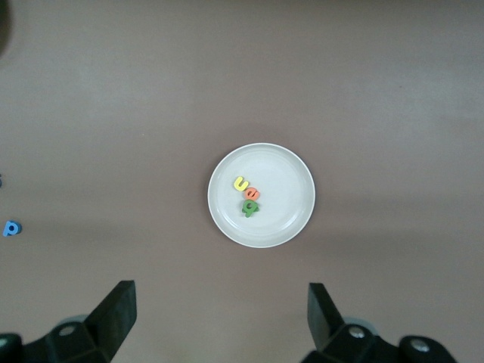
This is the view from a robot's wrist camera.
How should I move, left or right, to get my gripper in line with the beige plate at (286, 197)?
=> right
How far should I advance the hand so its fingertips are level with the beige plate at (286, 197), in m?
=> 0.396
